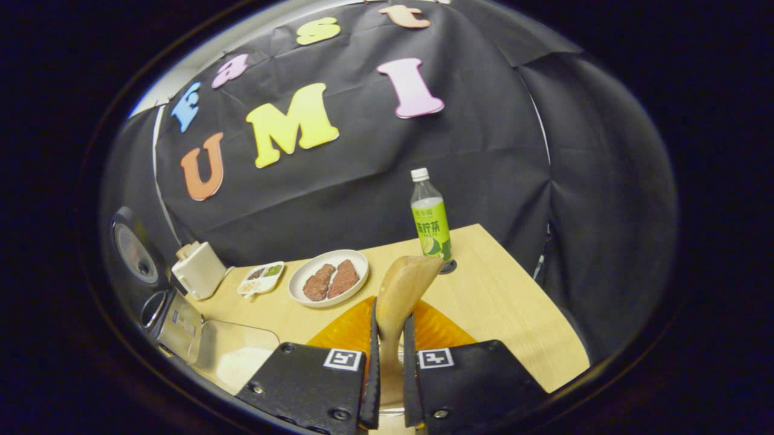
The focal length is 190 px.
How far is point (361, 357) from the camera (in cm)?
6.4
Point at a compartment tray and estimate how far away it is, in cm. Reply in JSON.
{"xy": [261, 278], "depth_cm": 48.4}
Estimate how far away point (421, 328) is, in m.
0.095
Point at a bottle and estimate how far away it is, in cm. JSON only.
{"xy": [430, 219], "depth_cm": 34.5}
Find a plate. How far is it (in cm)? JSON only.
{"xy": [329, 278], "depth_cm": 43.5}
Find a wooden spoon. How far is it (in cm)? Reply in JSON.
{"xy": [402, 290], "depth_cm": 10.3}
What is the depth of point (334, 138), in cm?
60.1
